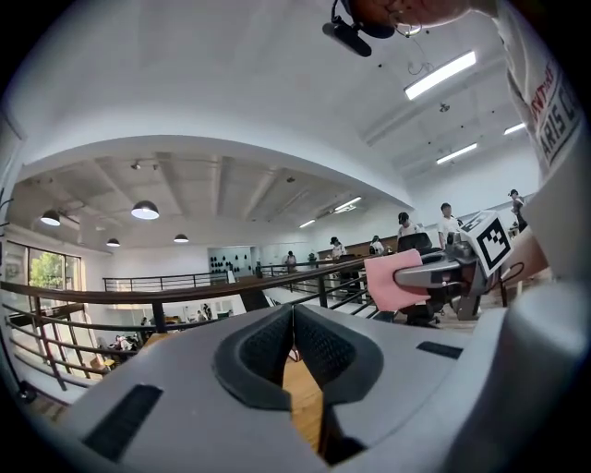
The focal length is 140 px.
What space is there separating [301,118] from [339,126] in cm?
99.9

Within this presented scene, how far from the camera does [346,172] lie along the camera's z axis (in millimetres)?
1717

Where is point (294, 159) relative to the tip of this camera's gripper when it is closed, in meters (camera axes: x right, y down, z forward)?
(0.015, -0.853, 1.205)

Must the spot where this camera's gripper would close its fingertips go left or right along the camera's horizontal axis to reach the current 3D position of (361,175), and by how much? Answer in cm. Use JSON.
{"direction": "right", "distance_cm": 108.3}

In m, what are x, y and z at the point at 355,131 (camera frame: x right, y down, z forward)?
(1.325, -2.193, 2.327)

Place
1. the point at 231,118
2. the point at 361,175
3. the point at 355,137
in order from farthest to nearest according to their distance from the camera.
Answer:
the point at 355,137
the point at 361,175
the point at 231,118

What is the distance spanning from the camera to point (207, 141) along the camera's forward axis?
0.885m

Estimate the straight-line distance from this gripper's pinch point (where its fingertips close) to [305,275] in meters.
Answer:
1.015

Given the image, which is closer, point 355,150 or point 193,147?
point 193,147

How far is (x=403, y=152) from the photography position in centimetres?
266.7

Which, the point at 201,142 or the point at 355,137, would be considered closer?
the point at 201,142

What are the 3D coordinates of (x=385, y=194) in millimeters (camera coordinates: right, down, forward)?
(1879, -865, 2429)

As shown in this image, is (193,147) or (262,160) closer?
(193,147)

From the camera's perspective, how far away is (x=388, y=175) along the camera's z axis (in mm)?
2737

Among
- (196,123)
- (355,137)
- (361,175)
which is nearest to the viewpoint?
(196,123)

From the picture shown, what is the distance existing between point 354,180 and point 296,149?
101.2cm

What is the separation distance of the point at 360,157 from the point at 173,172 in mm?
4141

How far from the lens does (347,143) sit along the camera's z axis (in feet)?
6.593

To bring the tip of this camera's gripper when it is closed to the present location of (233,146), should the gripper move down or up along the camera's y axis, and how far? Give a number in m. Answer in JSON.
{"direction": "up", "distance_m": 0.824}

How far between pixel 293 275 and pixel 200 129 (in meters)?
1.386

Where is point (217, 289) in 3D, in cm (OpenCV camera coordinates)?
(-45.4, 31.9, 76.6)

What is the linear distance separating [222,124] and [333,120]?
2.008 metres

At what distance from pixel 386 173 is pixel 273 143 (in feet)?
9.467

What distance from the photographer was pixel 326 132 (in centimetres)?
173.9

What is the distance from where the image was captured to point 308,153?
1396 millimetres

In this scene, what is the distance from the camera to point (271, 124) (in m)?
1.222

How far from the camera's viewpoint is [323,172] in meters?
1.597
